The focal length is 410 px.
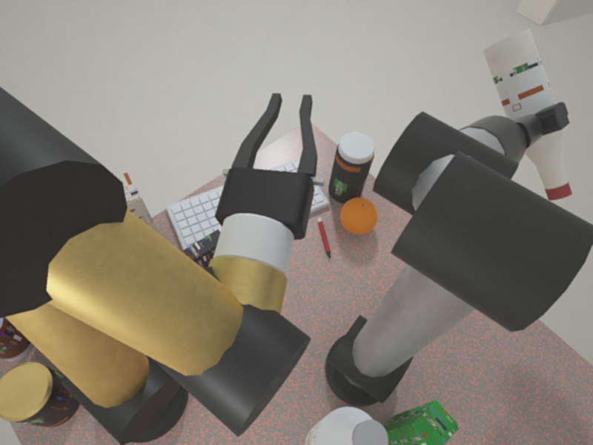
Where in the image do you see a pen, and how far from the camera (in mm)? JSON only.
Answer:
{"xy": [324, 237], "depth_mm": 800}

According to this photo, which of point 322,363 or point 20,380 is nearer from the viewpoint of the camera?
point 20,380

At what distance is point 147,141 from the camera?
193.1 cm

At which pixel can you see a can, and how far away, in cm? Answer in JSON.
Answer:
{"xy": [35, 396], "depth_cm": 54.1}

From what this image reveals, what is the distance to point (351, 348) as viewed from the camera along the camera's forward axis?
57.2cm

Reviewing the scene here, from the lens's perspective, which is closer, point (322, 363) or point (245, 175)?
point (245, 175)

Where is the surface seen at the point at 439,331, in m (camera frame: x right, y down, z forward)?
(0.128, 0.098, 0.368)

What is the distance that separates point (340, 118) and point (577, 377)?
1605 mm

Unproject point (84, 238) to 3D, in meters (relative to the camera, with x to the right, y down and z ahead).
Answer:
(-0.122, 0.009, 0.236)

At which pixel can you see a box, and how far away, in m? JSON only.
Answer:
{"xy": [422, 426], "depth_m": 0.474}

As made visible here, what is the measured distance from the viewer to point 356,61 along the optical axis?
2.299m

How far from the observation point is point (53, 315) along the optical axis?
29.0 cm

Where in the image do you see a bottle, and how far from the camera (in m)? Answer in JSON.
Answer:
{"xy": [527, 98], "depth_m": 0.546}

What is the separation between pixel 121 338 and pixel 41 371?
1.228 ft

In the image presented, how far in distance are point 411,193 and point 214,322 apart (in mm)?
194

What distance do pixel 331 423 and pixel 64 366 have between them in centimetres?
27.9

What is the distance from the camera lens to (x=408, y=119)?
209.6cm

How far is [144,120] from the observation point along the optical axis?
1995mm

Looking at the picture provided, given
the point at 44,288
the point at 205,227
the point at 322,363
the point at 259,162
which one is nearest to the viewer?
the point at 44,288

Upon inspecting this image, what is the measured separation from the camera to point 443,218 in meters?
0.251

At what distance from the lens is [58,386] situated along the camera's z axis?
1.866ft
